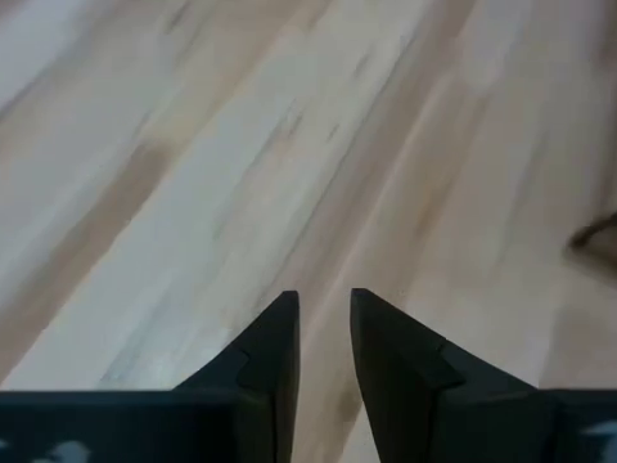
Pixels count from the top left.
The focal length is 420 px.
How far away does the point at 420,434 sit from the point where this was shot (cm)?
about 6.4 cm
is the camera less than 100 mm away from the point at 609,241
no
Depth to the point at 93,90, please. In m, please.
about 0.298 m
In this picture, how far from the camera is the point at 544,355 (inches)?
about 10.0 in
